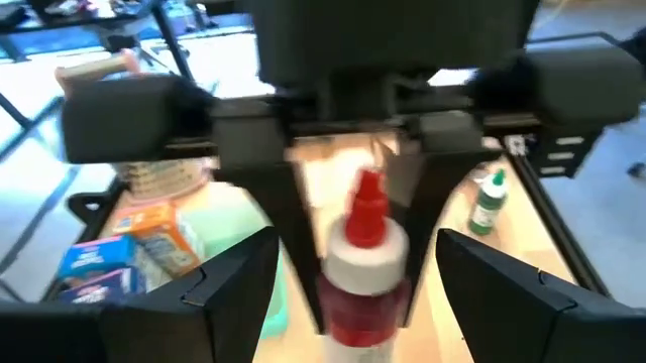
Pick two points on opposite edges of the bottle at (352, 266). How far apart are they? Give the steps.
Actual span ≈ 2.7 cm
Endpoints: (323, 266), (404, 266)
Span in the image = 404 - 323 = 81 px
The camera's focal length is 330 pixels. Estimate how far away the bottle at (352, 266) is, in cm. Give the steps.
Depth = focal length * actual span / span in the image = 330 * 2.7 / 81 = 11.0 cm
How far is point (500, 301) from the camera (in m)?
0.073
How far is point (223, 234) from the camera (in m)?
0.521
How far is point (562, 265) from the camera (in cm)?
43.3
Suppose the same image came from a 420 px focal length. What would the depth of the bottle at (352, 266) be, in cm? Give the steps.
Depth = focal length * actual span / span in the image = 420 * 2.7 / 81 = 14.0 cm
